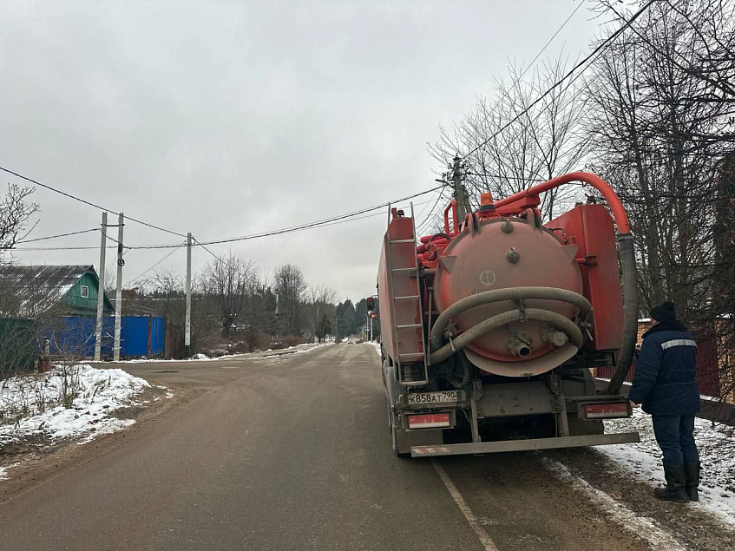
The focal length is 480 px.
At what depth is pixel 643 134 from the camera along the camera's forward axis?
5324 mm

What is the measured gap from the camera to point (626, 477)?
496 cm

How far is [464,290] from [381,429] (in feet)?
13.1

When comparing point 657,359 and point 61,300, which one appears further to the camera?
point 61,300

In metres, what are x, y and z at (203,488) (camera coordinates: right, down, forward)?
(-1.76, 2.28, 5.09)

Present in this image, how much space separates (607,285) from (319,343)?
2577 inches

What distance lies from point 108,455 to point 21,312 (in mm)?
7474

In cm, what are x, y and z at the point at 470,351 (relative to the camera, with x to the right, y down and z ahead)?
(108, 80, 496)

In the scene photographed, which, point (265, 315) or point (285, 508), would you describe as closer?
point (285, 508)

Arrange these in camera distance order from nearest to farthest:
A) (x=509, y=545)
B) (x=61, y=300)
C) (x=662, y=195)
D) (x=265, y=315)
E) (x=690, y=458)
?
(x=509, y=545) < (x=690, y=458) < (x=662, y=195) < (x=61, y=300) < (x=265, y=315)

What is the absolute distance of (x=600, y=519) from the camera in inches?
156

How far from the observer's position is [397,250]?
5.14m

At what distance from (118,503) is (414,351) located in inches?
129

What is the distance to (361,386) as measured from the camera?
14039 millimetres

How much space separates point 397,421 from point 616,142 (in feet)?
15.2

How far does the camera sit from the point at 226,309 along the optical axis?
144 ft

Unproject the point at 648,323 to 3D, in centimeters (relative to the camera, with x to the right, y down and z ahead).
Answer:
(531, 90, 898)

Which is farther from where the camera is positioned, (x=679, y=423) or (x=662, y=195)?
(x=662, y=195)

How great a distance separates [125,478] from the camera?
216 inches

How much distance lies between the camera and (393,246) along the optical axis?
5.14 metres

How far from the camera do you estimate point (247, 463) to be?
6004 millimetres

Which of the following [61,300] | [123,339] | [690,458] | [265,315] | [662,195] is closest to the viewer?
[690,458]

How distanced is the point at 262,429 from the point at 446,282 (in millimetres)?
4724
